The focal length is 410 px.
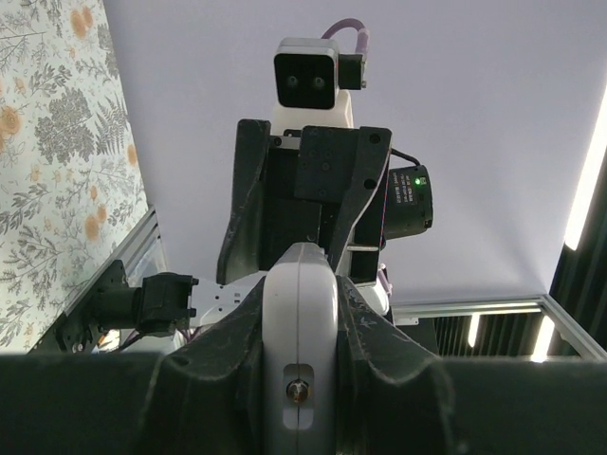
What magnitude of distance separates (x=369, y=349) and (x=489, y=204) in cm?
91.8

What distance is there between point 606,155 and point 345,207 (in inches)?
106.04

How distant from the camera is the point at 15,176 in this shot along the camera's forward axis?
464mm

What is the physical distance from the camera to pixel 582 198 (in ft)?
7.86

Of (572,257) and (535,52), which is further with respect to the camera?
(572,257)

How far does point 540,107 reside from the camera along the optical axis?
81.1 cm

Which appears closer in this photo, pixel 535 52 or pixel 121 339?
pixel 121 339

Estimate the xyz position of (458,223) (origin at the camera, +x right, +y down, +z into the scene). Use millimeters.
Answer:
(354, -9, 920)

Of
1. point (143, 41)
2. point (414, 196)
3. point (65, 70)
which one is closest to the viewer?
point (414, 196)

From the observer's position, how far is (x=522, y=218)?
3.004 feet

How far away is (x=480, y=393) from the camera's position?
3.7 centimetres

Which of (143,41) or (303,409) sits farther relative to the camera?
(143,41)

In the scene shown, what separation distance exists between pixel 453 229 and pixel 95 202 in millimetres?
729

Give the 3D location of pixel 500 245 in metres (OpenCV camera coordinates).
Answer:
(0.464, 0.044, 0.946)

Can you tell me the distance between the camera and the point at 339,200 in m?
0.27

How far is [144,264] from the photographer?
0.82m

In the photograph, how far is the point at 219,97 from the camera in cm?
80.1

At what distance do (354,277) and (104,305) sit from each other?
0.47m

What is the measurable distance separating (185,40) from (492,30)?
1.879 feet

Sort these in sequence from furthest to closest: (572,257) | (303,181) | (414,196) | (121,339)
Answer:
(572,257), (121,339), (414,196), (303,181)

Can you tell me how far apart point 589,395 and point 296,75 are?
0.902 ft

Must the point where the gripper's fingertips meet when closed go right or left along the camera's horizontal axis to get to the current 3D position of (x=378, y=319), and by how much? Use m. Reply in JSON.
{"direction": "right", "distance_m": 0.017}

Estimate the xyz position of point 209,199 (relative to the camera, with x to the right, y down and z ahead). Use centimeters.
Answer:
(-20.4, -6.0, 89.0)

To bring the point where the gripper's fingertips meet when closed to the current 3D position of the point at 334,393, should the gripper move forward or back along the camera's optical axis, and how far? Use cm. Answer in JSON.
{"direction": "back", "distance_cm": 6.3}

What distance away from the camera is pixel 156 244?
0.89 m

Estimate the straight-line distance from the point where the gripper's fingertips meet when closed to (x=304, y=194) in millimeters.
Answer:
132

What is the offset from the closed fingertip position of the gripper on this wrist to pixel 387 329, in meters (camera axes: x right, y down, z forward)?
(0.018, 0.003, -0.055)
